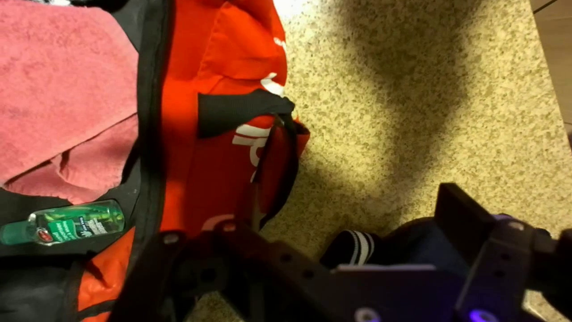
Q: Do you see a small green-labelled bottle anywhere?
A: Yes
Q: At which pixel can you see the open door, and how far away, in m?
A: I can't tell, because I don't see any open door.
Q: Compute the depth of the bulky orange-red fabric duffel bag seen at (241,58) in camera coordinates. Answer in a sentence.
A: The bulky orange-red fabric duffel bag seen at (241,58) sits about 0.236 m away.
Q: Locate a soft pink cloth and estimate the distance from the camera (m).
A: (58,90), 0.263 m
